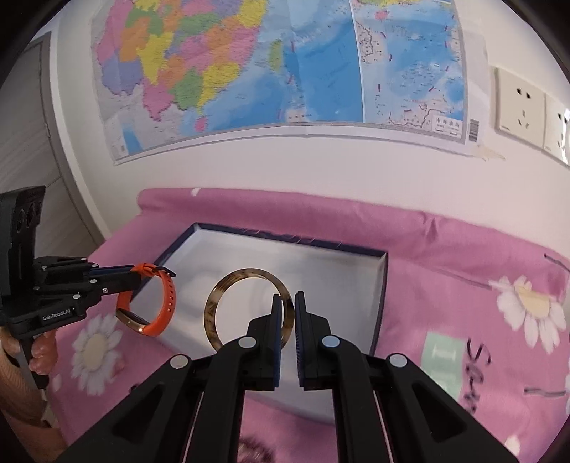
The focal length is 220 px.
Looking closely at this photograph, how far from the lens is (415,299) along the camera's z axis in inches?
8.18

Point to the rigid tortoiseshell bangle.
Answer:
(213,306)

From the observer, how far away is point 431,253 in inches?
10.34

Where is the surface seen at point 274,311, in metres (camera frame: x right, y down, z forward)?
(-0.005, 0.031, 0.099)

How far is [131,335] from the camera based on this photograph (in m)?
0.222

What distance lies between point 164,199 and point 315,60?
0.464m

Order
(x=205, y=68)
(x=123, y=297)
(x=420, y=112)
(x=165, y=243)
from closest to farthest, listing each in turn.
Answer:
(x=123, y=297), (x=420, y=112), (x=205, y=68), (x=165, y=243)

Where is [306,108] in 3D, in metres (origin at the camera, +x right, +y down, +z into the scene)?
(0.028, -0.183, 0.248)

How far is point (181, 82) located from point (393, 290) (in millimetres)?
473

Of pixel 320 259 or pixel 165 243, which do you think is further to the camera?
pixel 165 243

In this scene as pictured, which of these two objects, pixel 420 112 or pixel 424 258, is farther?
pixel 424 258

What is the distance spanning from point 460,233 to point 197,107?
0.467 meters

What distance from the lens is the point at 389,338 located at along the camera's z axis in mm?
185

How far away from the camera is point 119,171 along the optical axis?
1.899 ft

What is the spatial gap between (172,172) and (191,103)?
7.62 inches

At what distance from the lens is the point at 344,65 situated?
0.189m

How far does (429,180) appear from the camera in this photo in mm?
234

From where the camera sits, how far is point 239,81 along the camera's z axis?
25.2 centimetres
